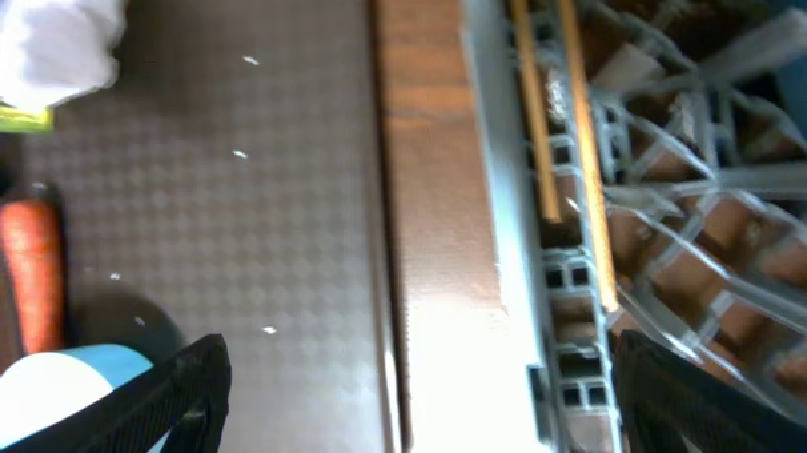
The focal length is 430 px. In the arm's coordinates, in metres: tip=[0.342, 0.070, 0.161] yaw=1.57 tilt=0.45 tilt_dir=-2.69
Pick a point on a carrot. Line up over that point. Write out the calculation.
Carrot: at (28, 215)
Where the gripper would land: (482, 260)
Offset right in the image ≈ -0.315 m
Offset up in the image ≈ 0.025 m
Image right, in the arm's axes = (cos(yaw), sin(yaw)) = (cos(1.57), sin(1.57)) = (0.001, 1.000)
Image up, in the arm's axes = (-sin(yaw), cos(yaw)) = (-1.000, 0.001)
Move = offset right × image right + offset up × image up = -0.315 × (0.001, 1.000) + 0.025 × (-1.000, 0.001) = (-0.025, -0.315) m
Goal = tip + move = (0.342, 0.070) + (-0.025, -0.315) = (0.317, -0.245) m
Length of the move = √((-0.025)² + (-0.315)²) = 0.316 m
Already lined up (within 0.02 m)? 0.316 ≥ 0.02, so no
